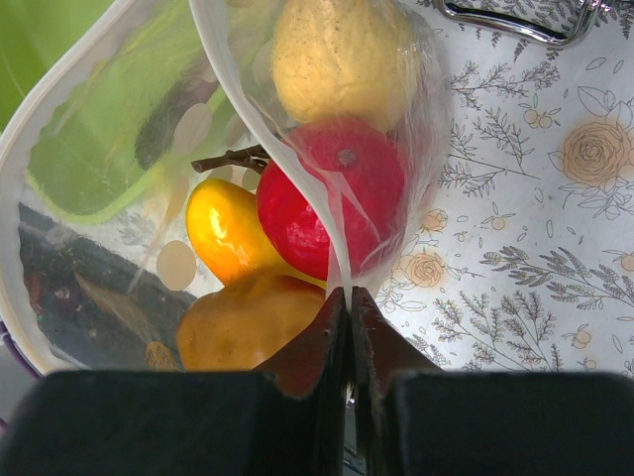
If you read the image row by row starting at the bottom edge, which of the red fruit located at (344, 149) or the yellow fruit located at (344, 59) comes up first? the red fruit
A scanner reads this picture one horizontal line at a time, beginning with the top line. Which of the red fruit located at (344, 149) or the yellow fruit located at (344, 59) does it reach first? the yellow fruit
